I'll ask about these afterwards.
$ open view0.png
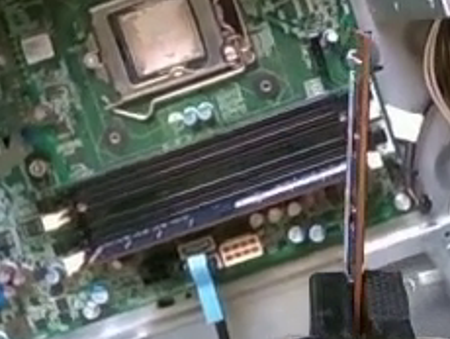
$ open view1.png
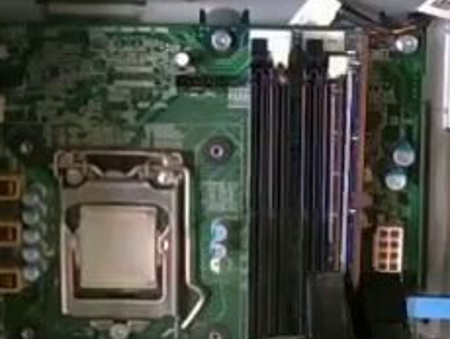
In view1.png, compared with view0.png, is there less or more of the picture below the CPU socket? less
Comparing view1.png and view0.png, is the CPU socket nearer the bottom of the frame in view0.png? no
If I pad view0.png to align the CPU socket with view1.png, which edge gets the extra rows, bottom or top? top
